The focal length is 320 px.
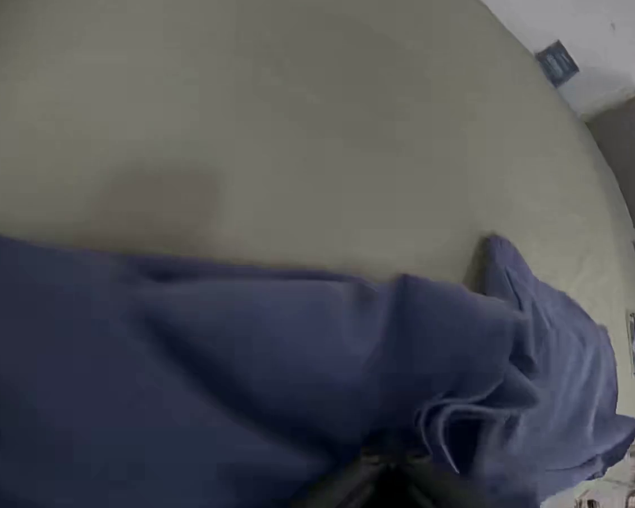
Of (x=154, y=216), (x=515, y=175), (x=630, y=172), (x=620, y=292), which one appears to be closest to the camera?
(x=154, y=216)

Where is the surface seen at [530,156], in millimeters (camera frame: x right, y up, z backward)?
(237, 125, -304)

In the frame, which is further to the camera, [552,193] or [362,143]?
[552,193]

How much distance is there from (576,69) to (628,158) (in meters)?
0.40

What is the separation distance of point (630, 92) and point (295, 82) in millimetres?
1440

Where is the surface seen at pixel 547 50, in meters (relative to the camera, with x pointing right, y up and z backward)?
(0.730, 0.770, -0.777)

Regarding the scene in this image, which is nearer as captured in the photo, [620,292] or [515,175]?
[515,175]

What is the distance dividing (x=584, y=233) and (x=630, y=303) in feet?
1.03

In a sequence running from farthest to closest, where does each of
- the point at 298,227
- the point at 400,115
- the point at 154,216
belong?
the point at 400,115, the point at 298,227, the point at 154,216

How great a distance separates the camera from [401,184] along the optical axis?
0.538ft

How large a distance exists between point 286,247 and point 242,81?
8.3 cm

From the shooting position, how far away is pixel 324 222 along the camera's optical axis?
133 millimetres

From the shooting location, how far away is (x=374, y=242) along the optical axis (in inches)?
5.62

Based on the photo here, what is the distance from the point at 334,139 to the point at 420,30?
226 millimetres

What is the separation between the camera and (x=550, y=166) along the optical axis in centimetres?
34.8

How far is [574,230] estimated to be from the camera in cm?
32.3

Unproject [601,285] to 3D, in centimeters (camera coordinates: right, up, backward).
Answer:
(41.1, -3.2, -33.7)

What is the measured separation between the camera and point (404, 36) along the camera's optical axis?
238mm

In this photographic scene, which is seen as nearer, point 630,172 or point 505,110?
point 505,110

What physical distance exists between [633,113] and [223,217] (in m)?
1.42

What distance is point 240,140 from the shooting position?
0.413ft

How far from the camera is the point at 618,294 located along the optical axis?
1.288 feet

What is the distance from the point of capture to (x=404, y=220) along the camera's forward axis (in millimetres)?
157
